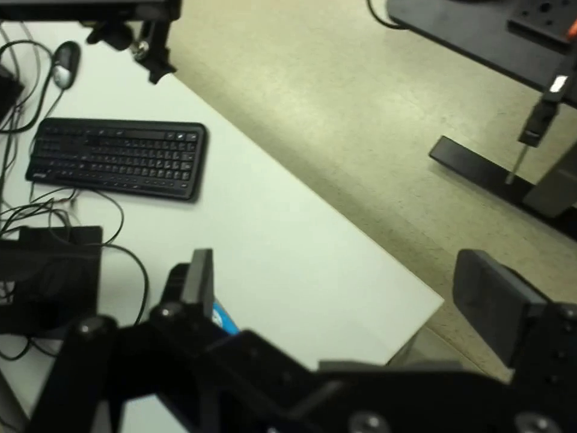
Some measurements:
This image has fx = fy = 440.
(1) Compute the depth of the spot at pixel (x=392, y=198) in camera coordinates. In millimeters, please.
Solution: The depth is 1634 millimeters.
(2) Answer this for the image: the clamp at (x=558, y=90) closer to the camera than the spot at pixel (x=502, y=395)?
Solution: no
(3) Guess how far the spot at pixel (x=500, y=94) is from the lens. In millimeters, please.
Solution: The spot at pixel (x=500, y=94) sits about 1583 millimeters away.
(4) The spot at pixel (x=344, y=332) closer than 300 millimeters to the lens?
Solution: no
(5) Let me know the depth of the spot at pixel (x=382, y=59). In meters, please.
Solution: Depth: 1.762 meters.
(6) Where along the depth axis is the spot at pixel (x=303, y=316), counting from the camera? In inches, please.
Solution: Estimated at 30.0 inches.
